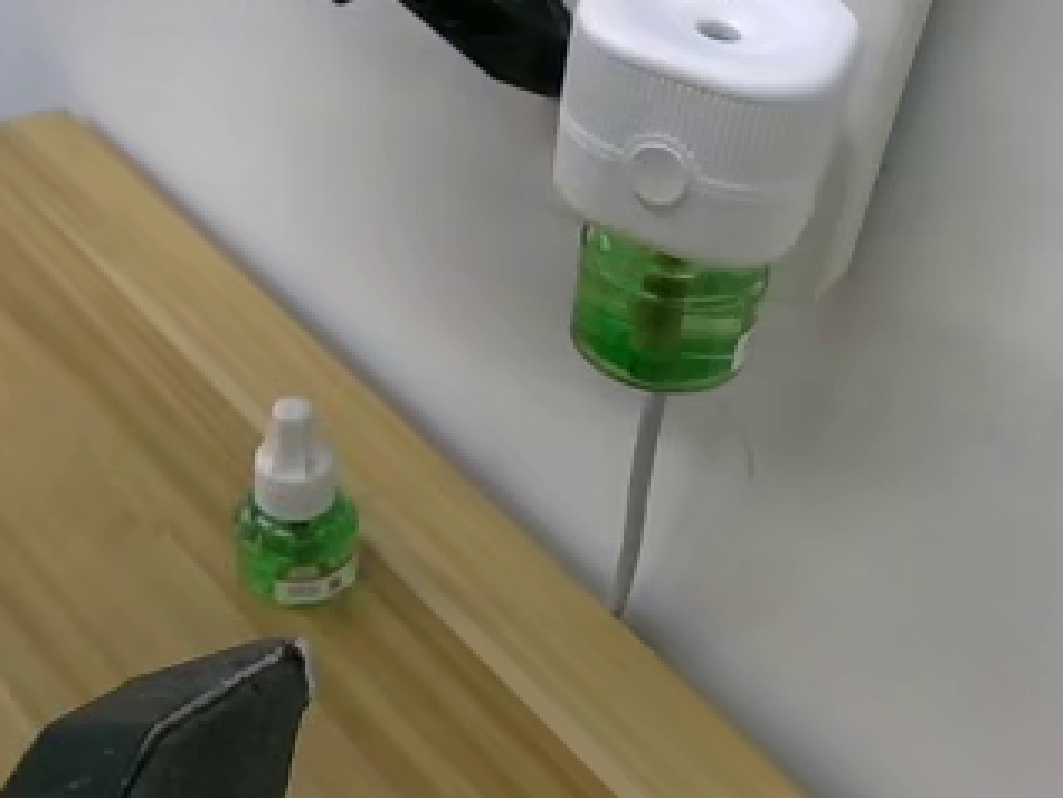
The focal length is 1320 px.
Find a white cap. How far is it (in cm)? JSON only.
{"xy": [709, 68], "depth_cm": 25.2}
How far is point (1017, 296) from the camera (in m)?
0.29
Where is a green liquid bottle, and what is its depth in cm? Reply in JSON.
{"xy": [665, 323], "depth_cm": 29.8}
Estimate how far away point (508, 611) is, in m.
0.46
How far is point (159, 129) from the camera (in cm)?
61.9
